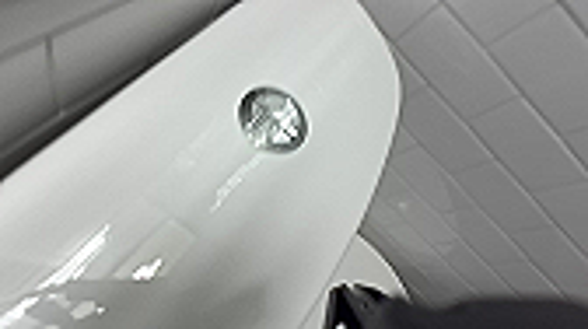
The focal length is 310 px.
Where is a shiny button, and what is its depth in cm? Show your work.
Location: (274, 117)
Edge pixels: (247, 95), (297, 144)
Apparent size = sqrt((297 - 247)**2 + (144 - 95)**2) = 70 px
Actual size ~ 5.4 cm
Depth = focal length * actual size / apparent size = 310 * 5.4 / 70 = 23.9 cm
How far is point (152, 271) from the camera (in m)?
0.18
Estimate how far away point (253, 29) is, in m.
0.26
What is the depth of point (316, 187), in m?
0.24
